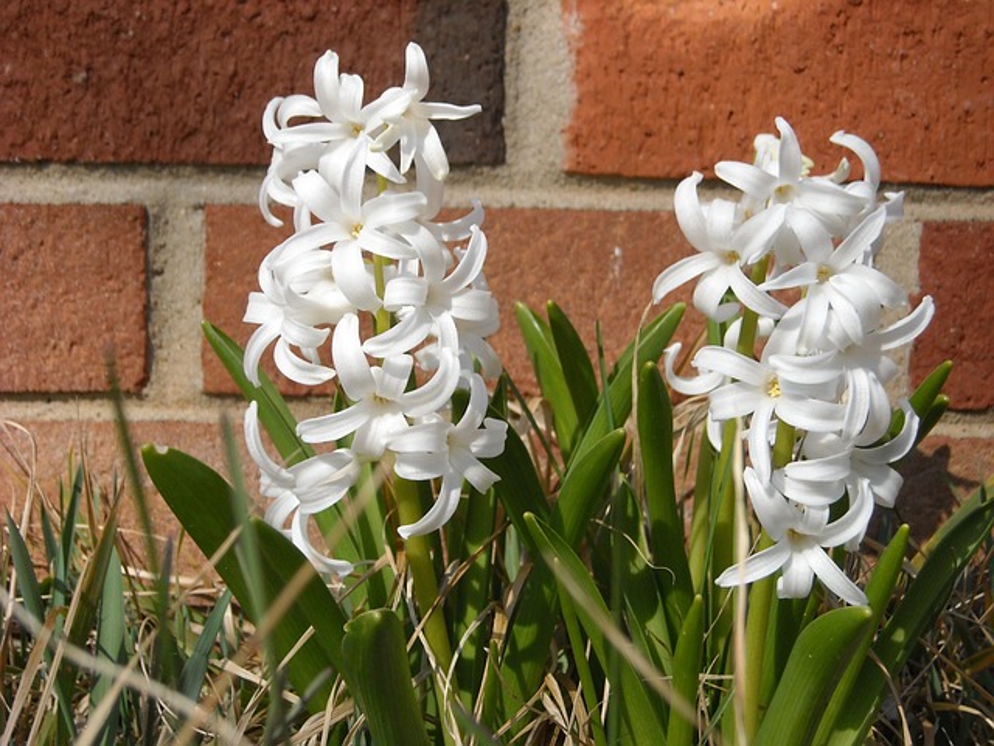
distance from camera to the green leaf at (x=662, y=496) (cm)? 40.3 centimetres.
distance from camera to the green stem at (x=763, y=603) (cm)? 38.5 centimetres.
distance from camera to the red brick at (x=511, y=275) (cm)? 54.5 centimetres.
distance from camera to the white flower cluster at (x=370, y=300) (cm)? 37.0 centimetres.
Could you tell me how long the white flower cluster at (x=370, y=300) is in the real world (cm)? 12.0 centimetres.
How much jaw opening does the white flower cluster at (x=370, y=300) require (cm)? 5.6 centimetres.
